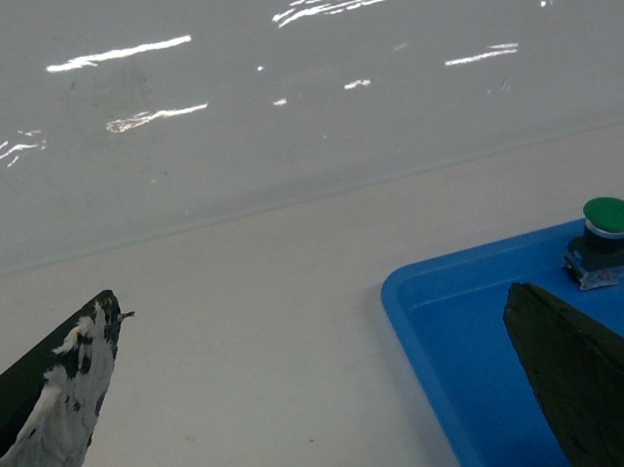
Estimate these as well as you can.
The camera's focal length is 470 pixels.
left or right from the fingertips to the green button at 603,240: Right.
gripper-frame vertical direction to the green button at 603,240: Down.
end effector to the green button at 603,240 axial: 21.6 centimeters.
